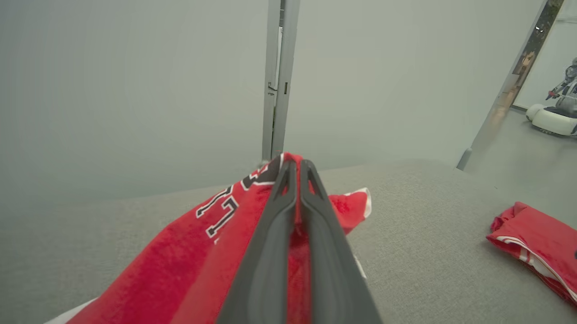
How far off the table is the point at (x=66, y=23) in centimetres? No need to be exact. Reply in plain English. The point at (x=66, y=23) is 25 centimetres above the table.
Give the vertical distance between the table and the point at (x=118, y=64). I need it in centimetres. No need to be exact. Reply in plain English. Measured up from the table, the point at (x=118, y=64) is at 18 centimetres.
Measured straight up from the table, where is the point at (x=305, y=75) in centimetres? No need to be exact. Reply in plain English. The point at (x=305, y=75) is 17 centimetres above the table.
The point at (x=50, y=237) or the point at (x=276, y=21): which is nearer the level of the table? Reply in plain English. The one that's lower is the point at (x=50, y=237).
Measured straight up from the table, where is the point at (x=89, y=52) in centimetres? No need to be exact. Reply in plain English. Relative to the table, the height of the point at (x=89, y=52) is 20 centimetres.
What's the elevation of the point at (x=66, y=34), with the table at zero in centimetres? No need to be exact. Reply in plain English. Relative to the table, the height of the point at (x=66, y=34) is 23 centimetres.
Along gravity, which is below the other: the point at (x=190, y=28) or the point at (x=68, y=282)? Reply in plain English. The one that's lower is the point at (x=68, y=282).
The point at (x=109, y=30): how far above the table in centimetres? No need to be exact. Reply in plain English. Measured up from the table, the point at (x=109, y=30) is at 24 centimetres.
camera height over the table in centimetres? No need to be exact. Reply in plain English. The camera is 25 centimetres above the table.
